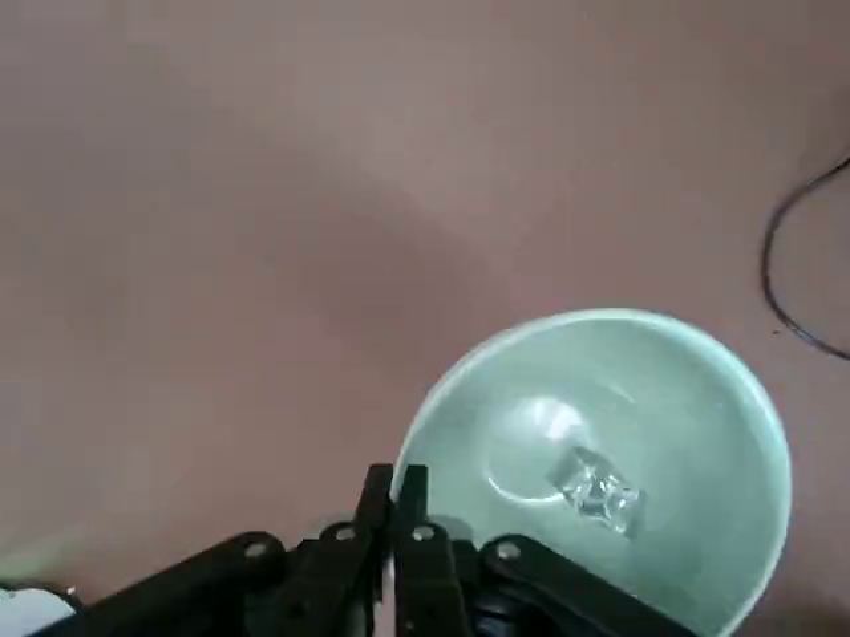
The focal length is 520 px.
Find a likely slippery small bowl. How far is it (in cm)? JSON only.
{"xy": [632, 385], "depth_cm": 17.5}
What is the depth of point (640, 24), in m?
0.382
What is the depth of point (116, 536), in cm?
51.7
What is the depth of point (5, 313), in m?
0.538
